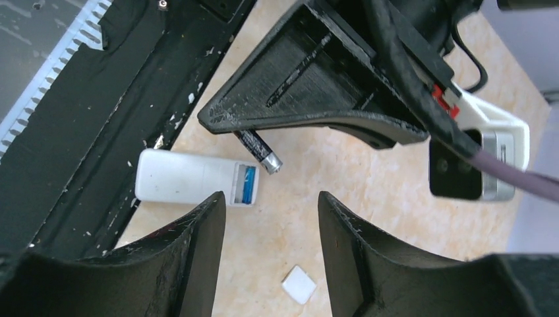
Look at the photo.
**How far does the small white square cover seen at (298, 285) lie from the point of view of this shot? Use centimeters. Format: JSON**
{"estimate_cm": 38.6}

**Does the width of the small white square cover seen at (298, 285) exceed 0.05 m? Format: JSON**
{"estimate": false}

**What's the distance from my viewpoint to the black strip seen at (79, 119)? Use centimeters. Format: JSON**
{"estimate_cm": 26.9}

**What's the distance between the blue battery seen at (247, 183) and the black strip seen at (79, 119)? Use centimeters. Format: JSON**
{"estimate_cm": 18.1}

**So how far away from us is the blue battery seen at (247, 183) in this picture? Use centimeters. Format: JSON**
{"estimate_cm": 34.0}

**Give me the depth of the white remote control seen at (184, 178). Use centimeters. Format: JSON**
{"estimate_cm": 30.3}

